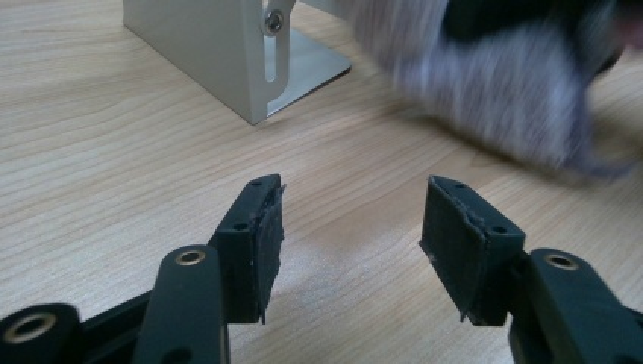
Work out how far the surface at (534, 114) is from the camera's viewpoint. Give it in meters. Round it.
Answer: 0.15m.
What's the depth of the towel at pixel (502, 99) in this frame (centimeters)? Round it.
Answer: 15cm.
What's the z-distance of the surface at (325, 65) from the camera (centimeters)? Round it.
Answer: 21cm.
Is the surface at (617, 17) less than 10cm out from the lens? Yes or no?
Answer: No.
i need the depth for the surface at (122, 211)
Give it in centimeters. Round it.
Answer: 13cm.
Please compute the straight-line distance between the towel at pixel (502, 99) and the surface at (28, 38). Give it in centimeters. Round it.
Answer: 27cm.
